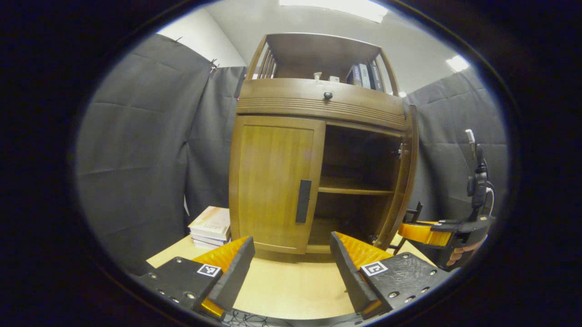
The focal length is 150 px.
Input: Estimate the distance between the camera and the cabinet near x=318, y=98. (Unit: m)
Output: 0.418 metres
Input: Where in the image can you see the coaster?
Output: no coaster in view
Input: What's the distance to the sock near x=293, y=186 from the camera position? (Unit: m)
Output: no sock in view
